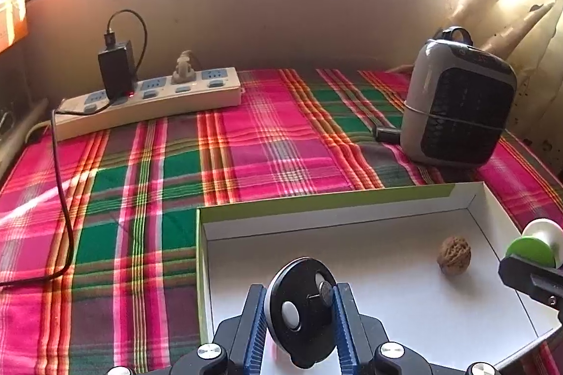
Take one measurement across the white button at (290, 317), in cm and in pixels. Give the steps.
True size ~ 1.1 cm
Endpoints: (286, 300), (294, 330)
Size in the image = sqrt((294 - 286)**2 + (330 - 300)**2) = 31 px
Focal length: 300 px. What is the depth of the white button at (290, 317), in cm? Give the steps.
Distance = focal length * true size / size in the image = 300 * 1.1 / 31 = 10.6 cm
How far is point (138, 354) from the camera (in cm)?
15.1
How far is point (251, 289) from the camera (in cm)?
11.2
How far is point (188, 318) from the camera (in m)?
0.173
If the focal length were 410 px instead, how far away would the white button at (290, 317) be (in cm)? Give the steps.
Distance = focal length * true size / size in the image = 410 * 1.1 / 31 = 14.5 cm
